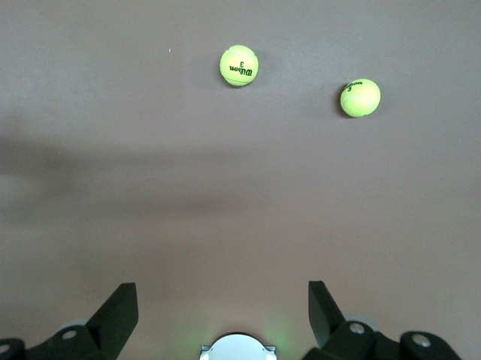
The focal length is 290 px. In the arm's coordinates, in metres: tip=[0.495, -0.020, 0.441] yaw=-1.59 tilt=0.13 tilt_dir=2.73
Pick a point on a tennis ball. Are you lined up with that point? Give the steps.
Tennis ball: pixel (239, 63)
Spot straight below the gripper: (245, 159)
Gap right in the picture ≈ -0.008 m
Gap up in the picture ≈ 0.176 m
Picture right, in the arm's axes = (cos(yaw), sin(yaw)) = (cos(-1.59), sin(-1.59)) = (-0.019, -1.000)
Picture up, in the arm's axes = (-sin(yaw), cos(yaw)) = (1.000, -0.019)
Move = gap right · picture right + gap up · picture up = -0.008 · (-0.019, -1.000) + 0.176 · (1.000, -0.019) = (0.176, 0.005) m
Target = tip + move = (0.495, -0.020) + (0.176, 0.005) = (0.671, -0.015) m
Distance to move = √(0.176² + 0.005²) = 0.176 m
Lined up (within 0.02 m)? 0.176 ≥ 0.02, so no
